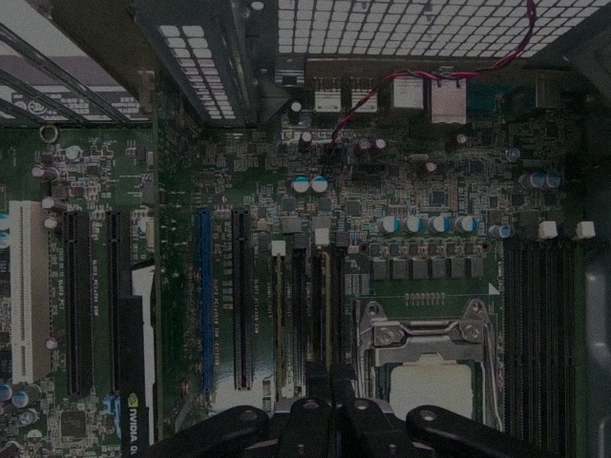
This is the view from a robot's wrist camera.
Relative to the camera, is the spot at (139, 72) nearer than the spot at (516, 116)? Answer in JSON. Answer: {"value": true}
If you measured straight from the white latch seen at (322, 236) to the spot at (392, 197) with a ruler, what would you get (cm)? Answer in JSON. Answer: {"value_cm": 4.8}
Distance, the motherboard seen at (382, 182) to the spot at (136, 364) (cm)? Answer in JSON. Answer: {"value_cm": 14.2}
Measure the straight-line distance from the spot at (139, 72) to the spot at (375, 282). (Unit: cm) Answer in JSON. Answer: {"value_cm": 14.3}
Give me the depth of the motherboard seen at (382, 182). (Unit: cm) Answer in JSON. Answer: {"value_cm": 20.0}
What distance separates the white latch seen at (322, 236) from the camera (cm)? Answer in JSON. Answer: {"value_cm": 17.8}
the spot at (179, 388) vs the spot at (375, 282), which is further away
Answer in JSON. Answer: {"value": "spot at (375, 282)"}
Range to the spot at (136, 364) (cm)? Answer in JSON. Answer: {"value_cm": 12.4}
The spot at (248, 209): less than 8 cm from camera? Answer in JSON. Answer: {"value": false}
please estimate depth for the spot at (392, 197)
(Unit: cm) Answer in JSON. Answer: {"value_cm": 20.0}
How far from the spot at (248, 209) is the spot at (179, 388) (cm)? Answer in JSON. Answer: {"value_cm": 8.8}
